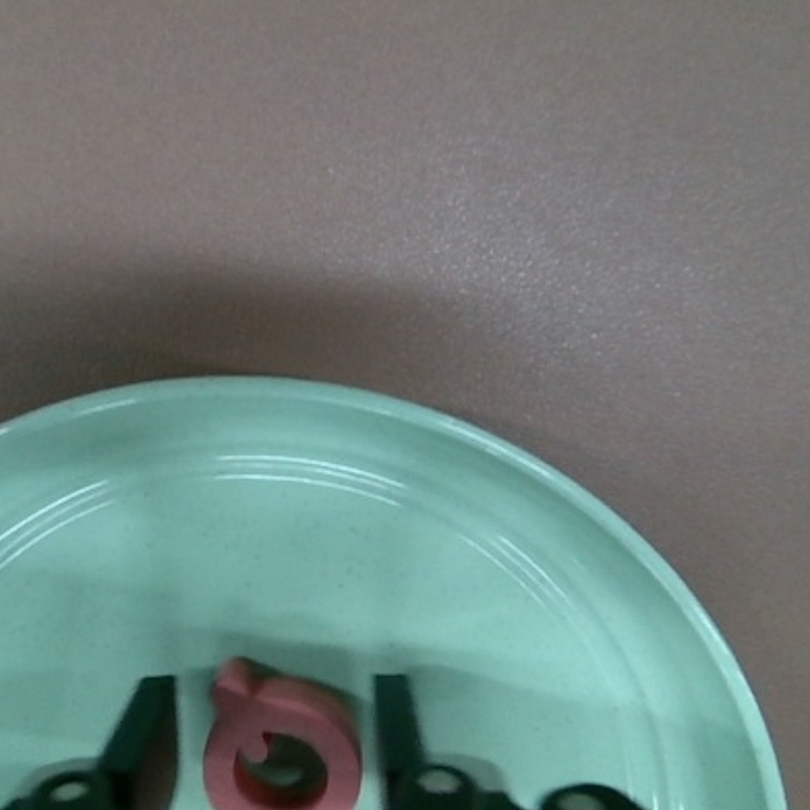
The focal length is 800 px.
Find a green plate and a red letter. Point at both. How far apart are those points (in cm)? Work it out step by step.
Green plate: at (282, 485), depth ≈ 15.6 cm
Red letter: at (226, 771), depth ≈ 14.6 cm
Gap in the image plane ≈ 5.3 cm
Depth gap = 15.6 − 14.6 = 1.0 cm
Distance = √(gap in the image plane² + depth gap²) = √(5.3² + 1.0²) = 5.4 cm
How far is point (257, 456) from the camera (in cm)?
15.3
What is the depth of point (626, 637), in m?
0.153
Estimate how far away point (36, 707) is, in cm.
16.4
